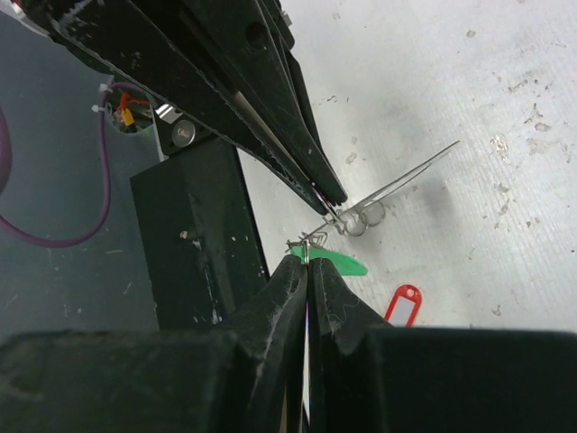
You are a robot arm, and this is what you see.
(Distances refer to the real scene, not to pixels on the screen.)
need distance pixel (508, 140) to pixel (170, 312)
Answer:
about 35.5 centimeters
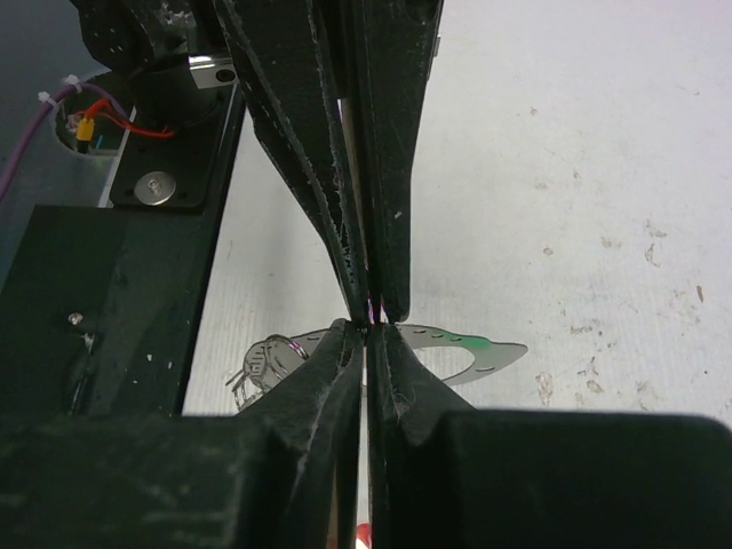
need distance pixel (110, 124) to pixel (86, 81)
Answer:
about 5.8 centimeters
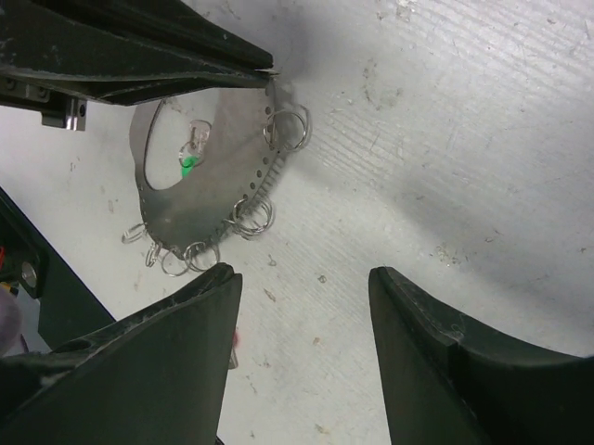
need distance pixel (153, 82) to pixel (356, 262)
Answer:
about 13.7 centimeters
